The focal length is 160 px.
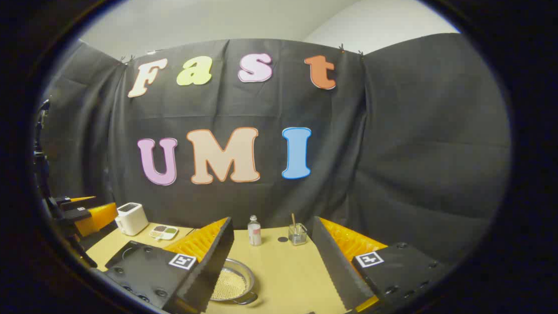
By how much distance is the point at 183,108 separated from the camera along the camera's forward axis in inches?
30.34

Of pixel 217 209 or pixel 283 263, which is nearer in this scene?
pixel 283 263

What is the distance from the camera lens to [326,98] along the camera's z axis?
0.938 metres

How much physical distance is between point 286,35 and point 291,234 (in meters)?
2.671

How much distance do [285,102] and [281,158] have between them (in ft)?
1.200

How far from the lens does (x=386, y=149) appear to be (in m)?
0.783

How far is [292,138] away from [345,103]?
1.544 ft

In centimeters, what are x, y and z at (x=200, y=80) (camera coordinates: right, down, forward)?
(-46.6, -52.0, 77.6)

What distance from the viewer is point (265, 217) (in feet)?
2.964

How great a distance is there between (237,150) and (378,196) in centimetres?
86.0

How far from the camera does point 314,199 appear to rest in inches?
37.10

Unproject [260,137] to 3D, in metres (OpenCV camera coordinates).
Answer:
(-0.100, -0.121, 0.861)

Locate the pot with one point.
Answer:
[235,283]

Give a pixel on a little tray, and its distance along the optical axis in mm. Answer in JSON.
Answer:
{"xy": [164, 232], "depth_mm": 688}

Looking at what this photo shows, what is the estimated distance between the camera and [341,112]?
953mm

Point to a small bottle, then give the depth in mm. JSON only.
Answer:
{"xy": [254, 230], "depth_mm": 691}

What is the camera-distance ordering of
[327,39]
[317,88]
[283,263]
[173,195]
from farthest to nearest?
[327,39] → [317,88] → [173,195] → [283,263]

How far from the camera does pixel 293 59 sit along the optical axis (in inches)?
34.60

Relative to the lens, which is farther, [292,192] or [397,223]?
[292,192]

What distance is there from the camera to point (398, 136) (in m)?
0.706
